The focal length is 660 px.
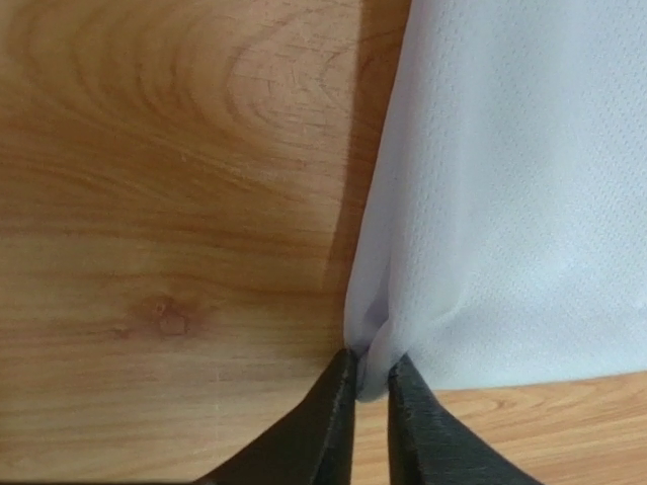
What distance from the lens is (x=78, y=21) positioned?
0.096 m

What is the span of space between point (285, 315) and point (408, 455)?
0.055 m

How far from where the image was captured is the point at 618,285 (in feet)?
0.528

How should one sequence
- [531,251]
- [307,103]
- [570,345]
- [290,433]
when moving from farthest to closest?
[570,345]
[531,251]
[307,103]
[290,433]

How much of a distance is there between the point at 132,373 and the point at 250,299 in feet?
0.090

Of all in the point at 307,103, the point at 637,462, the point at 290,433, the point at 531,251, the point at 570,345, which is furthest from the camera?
the point at 637,462

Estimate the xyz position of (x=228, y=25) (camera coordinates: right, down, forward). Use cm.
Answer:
(-1.4, -3.3, 10.3)

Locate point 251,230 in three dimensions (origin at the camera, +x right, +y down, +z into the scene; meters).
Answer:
(-0.013, -0.002, 0.124)

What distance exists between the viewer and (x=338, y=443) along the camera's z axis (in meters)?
0.095

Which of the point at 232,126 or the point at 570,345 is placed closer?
the point at 232,126

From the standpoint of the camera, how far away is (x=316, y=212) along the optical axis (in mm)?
126

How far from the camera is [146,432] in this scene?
14.1 centimetres

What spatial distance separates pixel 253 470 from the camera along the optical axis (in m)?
0.080

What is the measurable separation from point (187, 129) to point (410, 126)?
0.127ft

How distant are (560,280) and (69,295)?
0.349 feet

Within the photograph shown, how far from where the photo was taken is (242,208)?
4.74 inches

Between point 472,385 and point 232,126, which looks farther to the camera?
point 472,385

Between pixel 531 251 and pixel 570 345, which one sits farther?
pixel 570 345

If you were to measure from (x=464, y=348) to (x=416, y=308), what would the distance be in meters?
0.023

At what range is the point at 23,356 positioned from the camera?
12.2 cm

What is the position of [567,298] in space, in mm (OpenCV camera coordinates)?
(60, 14, 156)

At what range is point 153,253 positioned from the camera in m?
0.119

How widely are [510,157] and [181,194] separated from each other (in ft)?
0.211
